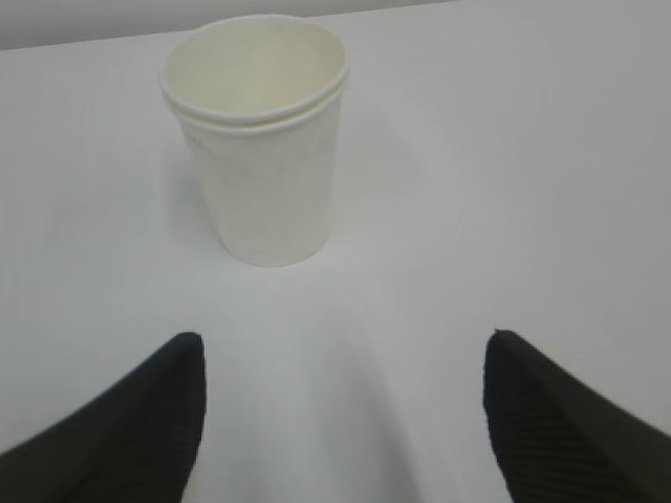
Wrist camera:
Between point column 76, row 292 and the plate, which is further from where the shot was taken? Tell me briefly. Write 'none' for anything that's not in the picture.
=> none
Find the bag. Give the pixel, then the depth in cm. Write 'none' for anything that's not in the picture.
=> none
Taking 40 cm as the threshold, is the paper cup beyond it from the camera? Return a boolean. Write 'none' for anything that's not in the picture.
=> false
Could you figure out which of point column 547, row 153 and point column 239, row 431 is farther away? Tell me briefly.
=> It would be point column 547, row 153.
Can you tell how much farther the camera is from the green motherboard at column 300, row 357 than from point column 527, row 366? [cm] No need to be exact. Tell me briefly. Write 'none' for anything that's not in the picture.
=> none
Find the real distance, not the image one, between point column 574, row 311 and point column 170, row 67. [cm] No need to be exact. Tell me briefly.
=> Looks like 18 cm.
